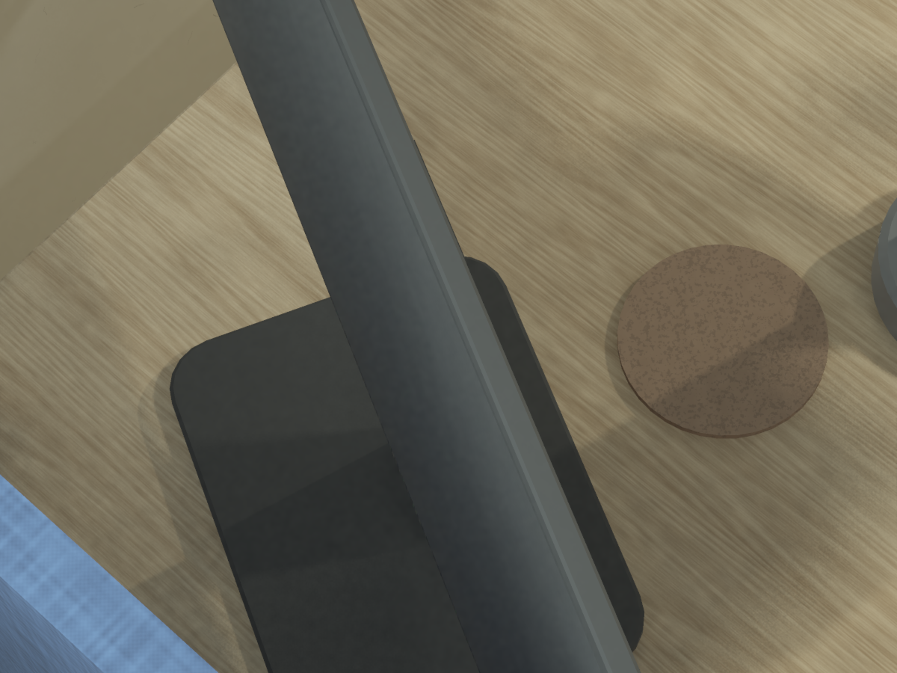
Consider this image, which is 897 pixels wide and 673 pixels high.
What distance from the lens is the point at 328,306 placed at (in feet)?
3.867

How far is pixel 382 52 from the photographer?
1249 mm

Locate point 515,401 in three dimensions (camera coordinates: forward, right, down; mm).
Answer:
(672, 18, 18)

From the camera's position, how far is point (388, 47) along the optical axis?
1250 millimetres

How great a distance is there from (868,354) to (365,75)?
51.2 centimetres

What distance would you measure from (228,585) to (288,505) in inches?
1.80

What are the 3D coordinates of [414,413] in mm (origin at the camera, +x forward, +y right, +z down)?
(894, -12, 28)

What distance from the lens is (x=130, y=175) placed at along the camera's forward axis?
122.4 centimetres

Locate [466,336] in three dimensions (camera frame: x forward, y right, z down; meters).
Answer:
(0.683, 0.005, 0.000)

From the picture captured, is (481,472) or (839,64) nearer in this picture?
(481,472)

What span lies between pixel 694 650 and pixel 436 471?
26.6 cm

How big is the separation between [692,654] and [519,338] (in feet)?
0.566

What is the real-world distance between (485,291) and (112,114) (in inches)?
12.61

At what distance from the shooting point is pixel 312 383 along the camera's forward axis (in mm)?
1162

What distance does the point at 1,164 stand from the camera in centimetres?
133.7

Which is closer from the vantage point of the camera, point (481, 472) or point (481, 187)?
point (481, 472)

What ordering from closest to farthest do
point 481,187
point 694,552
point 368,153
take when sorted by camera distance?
point 368,153 < point 694,552 < point 481,187

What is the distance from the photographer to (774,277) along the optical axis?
1184mm

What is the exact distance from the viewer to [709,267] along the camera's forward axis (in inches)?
46.74

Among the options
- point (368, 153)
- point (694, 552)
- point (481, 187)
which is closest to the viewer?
point (368, 153)

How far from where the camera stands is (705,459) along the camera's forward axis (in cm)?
115.0

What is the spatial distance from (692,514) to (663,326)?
95 millimetres
